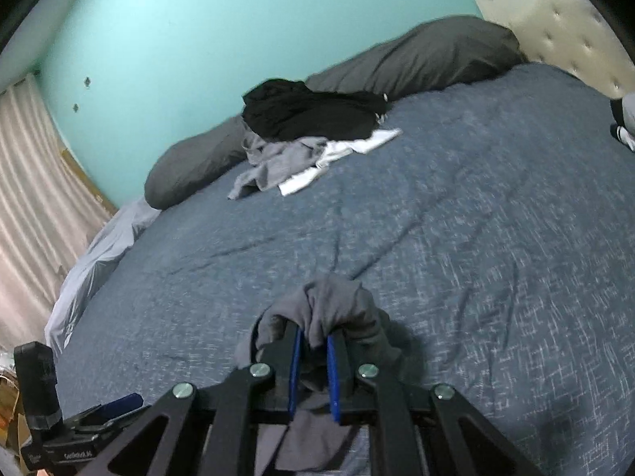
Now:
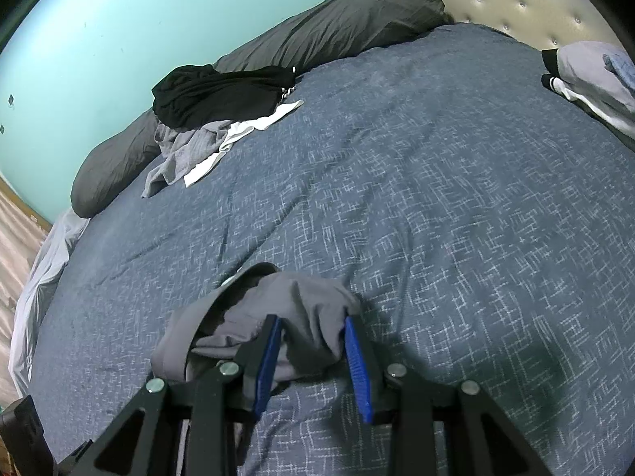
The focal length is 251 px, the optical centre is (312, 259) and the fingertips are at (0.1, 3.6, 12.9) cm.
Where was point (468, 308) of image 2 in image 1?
[559, 332]
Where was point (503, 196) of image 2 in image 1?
[584, 241]
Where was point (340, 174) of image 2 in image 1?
[450, 206]
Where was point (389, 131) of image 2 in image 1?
[490, 172]
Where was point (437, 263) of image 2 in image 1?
[536, 293]
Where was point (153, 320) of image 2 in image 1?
[247, 317]
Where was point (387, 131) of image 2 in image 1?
[489, 172]
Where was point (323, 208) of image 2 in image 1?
[438, 236]
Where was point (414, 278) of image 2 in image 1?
[519, 305]
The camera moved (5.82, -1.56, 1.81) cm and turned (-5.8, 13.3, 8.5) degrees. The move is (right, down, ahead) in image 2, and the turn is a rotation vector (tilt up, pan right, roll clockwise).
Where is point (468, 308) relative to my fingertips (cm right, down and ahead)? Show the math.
Match in image 1: (559, 332)
Lens distortion: too large to triangulate
Estimated depth ≈ 13.6 cm
Right of the camera ≈ 10.0 cm
Down from the camera ≈ 3.1 cm
From the fingertips = (right, down, depth) − fingertips = (10.0, 3.1, 13.6) − (0.1, 3.6, 12.9) = (9.9, -0.5, 0.7) cm
Is that point where the fingertips would close? no
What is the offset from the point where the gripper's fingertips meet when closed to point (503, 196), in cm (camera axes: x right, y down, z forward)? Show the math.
Match in image 1: (584, 241)
Lens distortion: too large to triangulate
Estimated depth ≈ 16.3 cm
Right of the camera ≈ 16.4 cm
Down from the camera ≈ -5.5 cm
From the fingertips = (right, down, depth) − fingertips = (16.4, -5.5, 16.3) − (0.1, 3.6, 12.9) = (16.3, -9.1, 3.4) cm
Is that point where the fingertips would close? no
